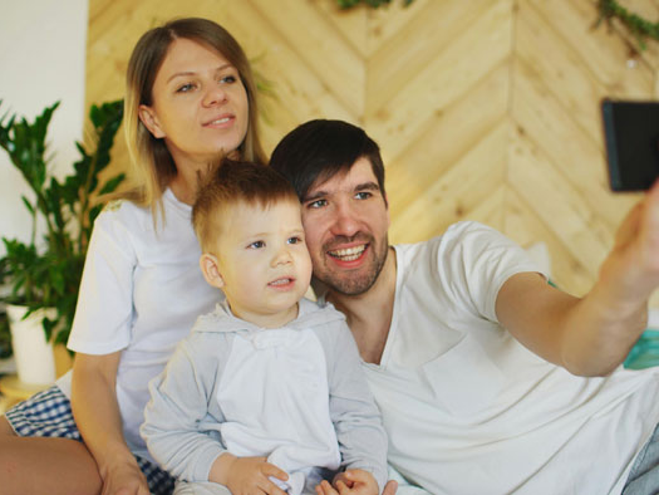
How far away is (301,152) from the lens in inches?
52.2

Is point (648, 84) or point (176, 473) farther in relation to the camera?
point (648, 84)

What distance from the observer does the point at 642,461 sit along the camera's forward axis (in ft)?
3.71

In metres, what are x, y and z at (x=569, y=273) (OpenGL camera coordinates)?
(1.10, -0.12, -2.72)

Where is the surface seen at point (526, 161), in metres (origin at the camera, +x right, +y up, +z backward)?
(0.88, 0.38, -2.67)

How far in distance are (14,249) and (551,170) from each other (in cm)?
218

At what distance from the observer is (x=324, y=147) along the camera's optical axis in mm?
1319

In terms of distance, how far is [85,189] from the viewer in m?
2.33

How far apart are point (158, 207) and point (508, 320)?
2.95ft

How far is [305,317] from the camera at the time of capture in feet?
3.92

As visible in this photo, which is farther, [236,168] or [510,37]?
[510,37]

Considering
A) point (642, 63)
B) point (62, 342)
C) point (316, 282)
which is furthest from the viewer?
point (642, 63)

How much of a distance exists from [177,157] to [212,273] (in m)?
0.54

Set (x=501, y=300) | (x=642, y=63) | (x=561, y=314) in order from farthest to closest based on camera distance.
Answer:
(x=642, y=63) > (x=501, y=300) > (x=561, y=314)

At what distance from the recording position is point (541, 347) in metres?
0.96

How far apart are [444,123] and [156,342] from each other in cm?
165

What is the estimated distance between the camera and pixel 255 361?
3.72 ft

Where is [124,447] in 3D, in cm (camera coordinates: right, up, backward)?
(-43, -42, -130)

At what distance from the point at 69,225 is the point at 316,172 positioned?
1.66m

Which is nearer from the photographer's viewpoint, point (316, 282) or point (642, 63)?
point (316, 282)

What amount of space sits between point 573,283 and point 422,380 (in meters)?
1.75

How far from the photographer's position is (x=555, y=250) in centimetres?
272

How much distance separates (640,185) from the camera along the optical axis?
9.01 ft
